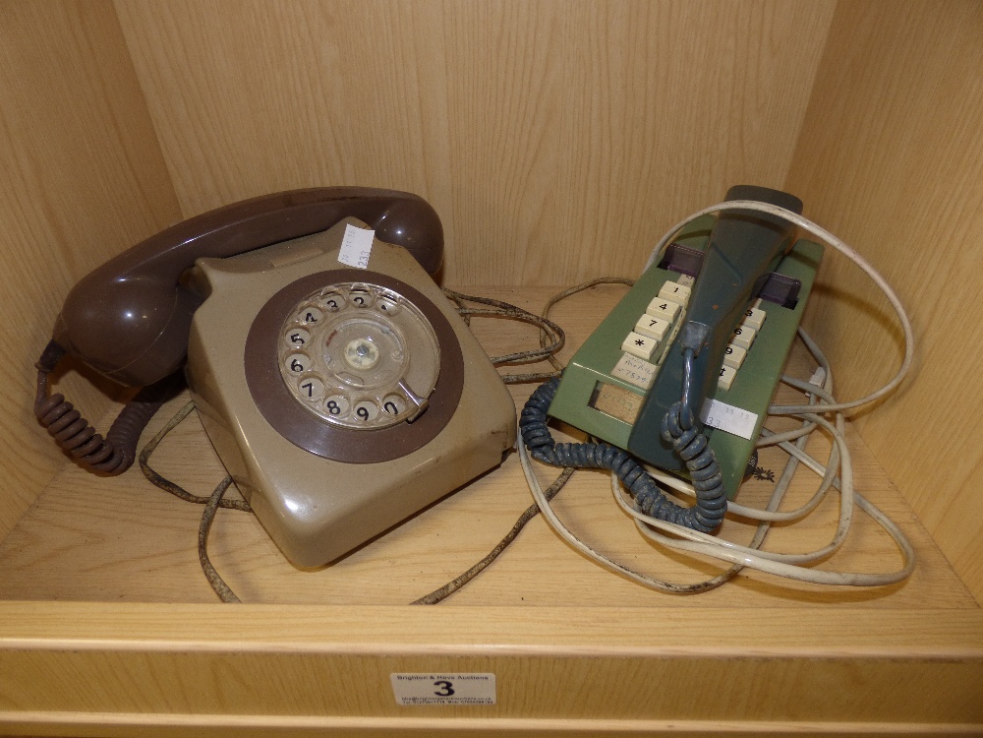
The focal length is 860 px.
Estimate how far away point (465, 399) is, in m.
0.456
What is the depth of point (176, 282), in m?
0.459
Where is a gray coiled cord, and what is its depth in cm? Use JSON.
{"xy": [617, 465], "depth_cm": 45.7}
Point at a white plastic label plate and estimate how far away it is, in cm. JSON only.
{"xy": [443, 689], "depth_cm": 39.6}
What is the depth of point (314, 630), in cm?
38.0
